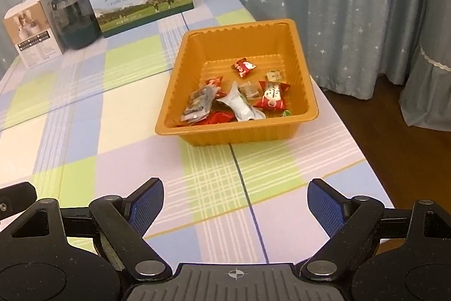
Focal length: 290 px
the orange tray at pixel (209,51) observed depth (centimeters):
57.1
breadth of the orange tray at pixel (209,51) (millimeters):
213
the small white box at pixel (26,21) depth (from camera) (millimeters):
636
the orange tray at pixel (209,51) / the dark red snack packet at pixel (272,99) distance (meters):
0.195
